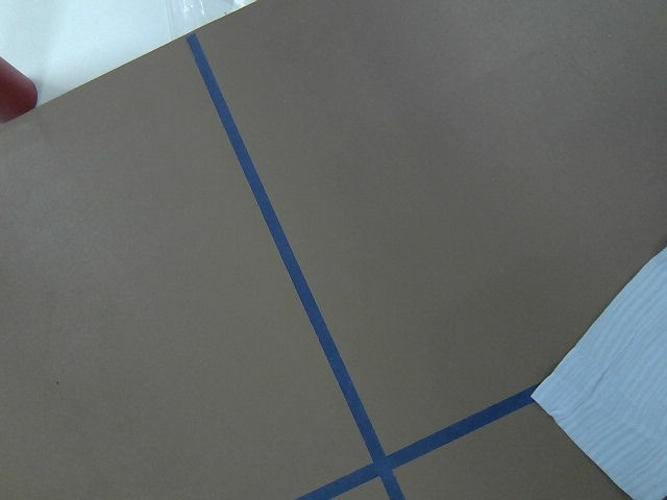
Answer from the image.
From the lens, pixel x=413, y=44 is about 412mm away.
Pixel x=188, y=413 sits 370mm from the camera.
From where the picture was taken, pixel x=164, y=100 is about 427mm away.
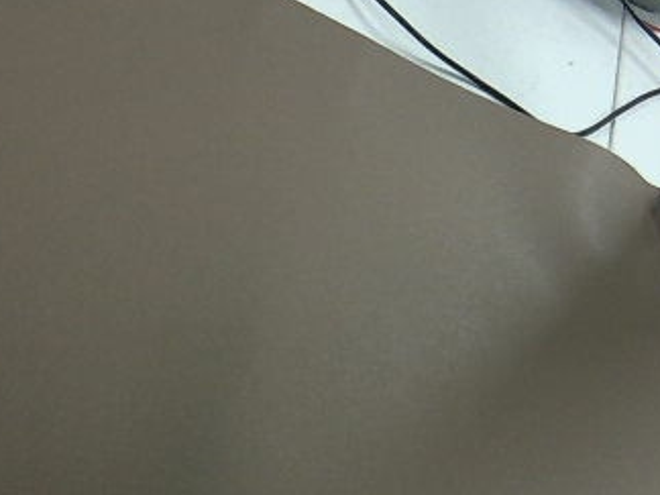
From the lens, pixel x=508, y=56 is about 542mm away.
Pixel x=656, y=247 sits 336mm from the camera.
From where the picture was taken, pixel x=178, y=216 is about 267mm away.
